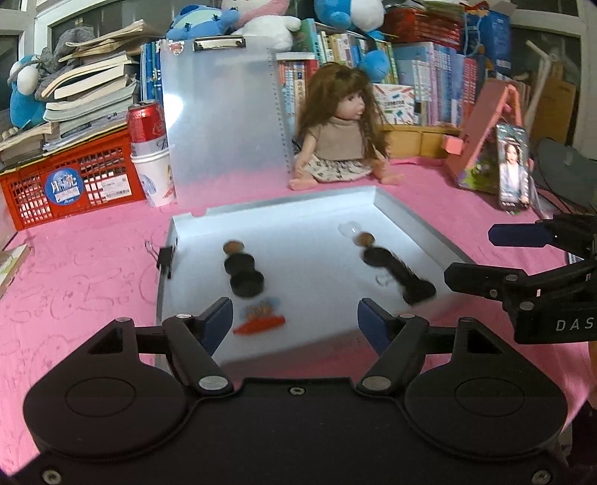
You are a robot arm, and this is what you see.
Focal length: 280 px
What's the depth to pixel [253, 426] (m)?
approx. 0.046 m

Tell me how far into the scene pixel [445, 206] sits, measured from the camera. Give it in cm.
approx. 43.7 cm

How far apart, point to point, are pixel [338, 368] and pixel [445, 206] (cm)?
approx. 36.3 cm

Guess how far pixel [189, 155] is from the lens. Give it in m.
approx. 0.440 m

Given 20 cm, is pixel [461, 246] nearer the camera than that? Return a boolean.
false

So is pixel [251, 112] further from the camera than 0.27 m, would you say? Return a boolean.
true

